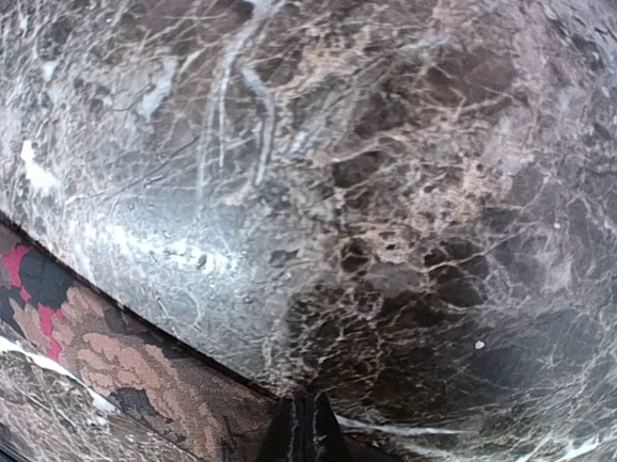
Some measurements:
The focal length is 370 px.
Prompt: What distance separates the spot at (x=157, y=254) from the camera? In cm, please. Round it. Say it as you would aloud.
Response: Nine centimetres.

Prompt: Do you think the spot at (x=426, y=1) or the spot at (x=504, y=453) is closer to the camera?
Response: The spot at (x=426, y=1).

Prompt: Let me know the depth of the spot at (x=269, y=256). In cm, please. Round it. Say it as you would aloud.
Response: Eight centimetres.

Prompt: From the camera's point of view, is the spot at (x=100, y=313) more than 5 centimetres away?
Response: Yes.

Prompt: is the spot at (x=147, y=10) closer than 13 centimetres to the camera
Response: Yes.

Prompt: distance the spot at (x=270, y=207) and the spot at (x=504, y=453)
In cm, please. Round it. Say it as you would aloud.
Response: Eleven centimetres.

